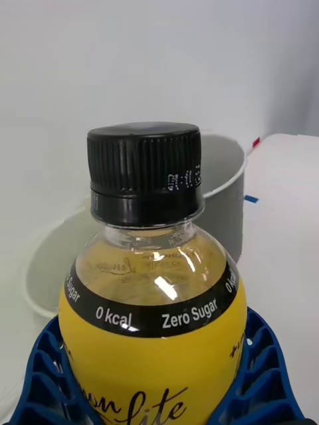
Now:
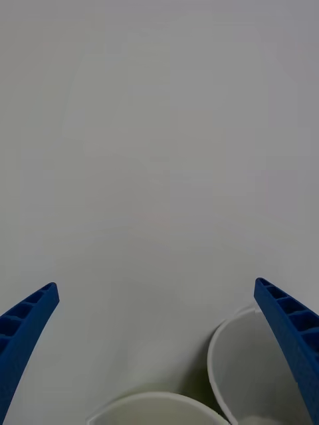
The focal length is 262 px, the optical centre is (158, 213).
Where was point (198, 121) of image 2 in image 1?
out of view
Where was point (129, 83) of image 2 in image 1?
out of view
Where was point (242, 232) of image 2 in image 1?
[122, 81]
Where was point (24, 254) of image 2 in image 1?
out of view
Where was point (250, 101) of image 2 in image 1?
out of view
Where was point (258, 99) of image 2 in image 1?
out of view
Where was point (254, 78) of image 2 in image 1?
out of view
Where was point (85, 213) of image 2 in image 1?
out of view
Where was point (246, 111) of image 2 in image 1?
out of view
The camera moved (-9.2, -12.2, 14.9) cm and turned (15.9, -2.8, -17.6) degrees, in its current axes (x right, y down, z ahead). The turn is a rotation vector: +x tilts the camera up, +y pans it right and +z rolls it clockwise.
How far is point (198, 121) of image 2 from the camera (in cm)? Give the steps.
In image 1: out of view, so can't triangulate
Depth ≈ 25.5 cm
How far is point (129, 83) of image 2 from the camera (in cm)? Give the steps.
In image 1: out of view, so can't triangulate
Depth ≈ 21.7 cm
